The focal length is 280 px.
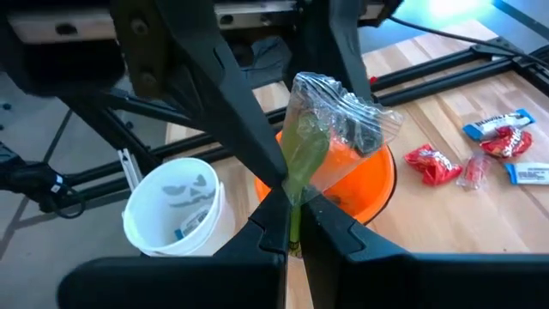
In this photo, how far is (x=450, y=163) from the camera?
1.377 ft

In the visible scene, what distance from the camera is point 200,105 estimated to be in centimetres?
10.5

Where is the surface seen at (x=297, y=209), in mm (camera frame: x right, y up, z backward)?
(8, -19, -93)

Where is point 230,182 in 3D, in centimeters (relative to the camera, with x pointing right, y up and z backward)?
(-8.1, -5.7, -53.7)

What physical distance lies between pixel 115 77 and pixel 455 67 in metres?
0.63

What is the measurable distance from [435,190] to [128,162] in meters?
0.52

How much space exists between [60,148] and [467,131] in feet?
8.92

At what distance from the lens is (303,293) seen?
1.256 ft

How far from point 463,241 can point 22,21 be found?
0.46 m

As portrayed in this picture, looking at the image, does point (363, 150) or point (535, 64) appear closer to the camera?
point (363, 150)

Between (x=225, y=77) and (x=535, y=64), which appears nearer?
(x=225, y=77)

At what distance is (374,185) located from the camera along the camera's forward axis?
1.199 feet

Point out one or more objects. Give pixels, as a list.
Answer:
- clear-wrapped green candy (319, 136)

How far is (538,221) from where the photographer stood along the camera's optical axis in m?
0.36

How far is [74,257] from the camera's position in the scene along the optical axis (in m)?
1.59

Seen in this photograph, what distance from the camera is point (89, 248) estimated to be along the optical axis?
159.7 cm

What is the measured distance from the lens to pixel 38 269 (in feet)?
5.27

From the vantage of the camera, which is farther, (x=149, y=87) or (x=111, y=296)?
(x=149, y=87)
